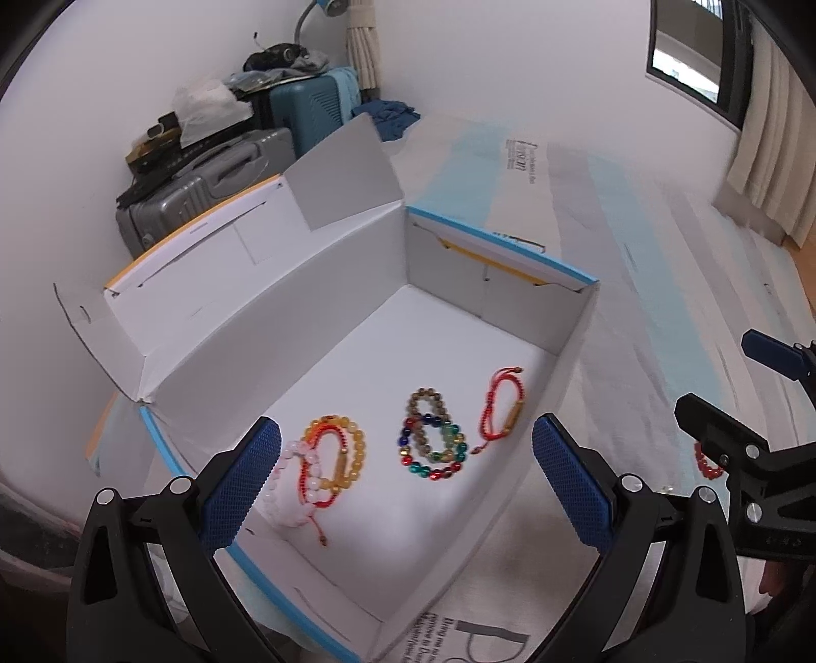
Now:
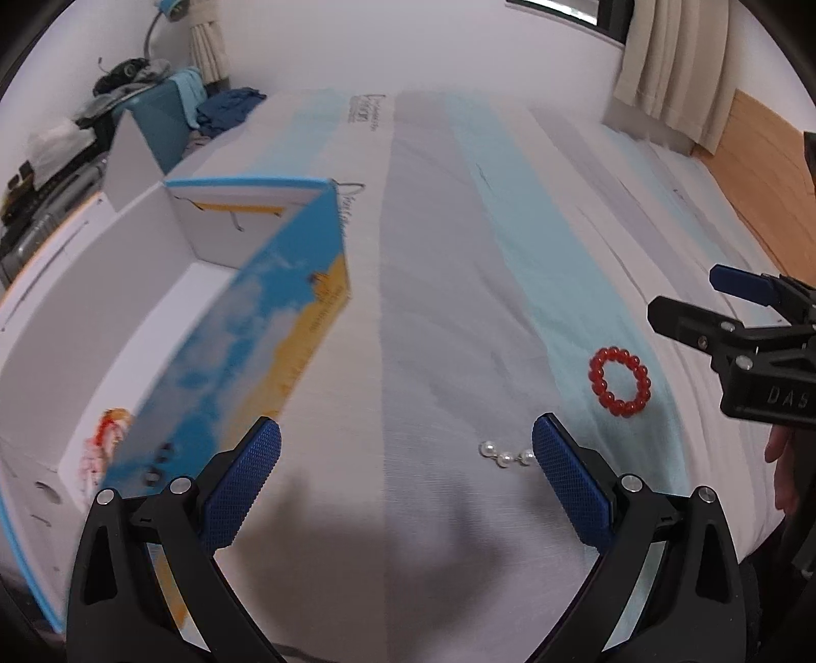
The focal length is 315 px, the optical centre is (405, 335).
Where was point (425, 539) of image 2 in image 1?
hidden
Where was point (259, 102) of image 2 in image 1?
[415, 121]
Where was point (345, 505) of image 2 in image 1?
[557, 515]
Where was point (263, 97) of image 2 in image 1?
[417, 117]
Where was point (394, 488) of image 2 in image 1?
hidden
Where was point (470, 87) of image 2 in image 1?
[607, 151]
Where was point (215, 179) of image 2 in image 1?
[480, 231]
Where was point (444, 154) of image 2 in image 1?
[598, 226]
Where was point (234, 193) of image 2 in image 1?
[499, 251]
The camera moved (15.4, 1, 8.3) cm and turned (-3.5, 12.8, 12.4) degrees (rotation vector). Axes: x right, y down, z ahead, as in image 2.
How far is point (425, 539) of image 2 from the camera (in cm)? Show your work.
In image 1: hidden, so can't triangulate
Estimated depth ≈ 17.2 cm
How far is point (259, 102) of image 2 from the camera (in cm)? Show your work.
In image 1: (415, 121)
Lens distortion: too large to triangulate
Estimated depth ≈ 74.3 cm
